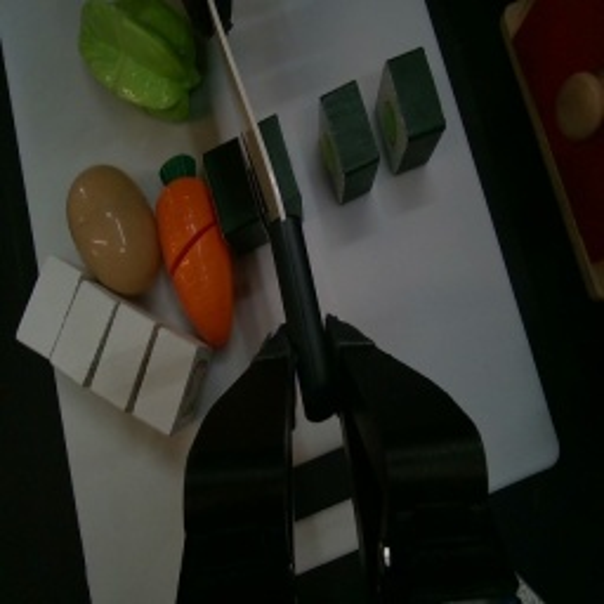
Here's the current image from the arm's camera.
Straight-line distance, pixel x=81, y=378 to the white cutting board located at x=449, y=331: 8.5 in.
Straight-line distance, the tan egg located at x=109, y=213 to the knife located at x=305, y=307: 5.9 in.
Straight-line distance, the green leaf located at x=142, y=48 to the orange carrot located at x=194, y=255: 3.9 in.
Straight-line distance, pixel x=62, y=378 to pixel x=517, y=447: 11.5 in.
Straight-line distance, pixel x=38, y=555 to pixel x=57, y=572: 0.6 in.
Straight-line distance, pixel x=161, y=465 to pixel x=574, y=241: 11.2 in.
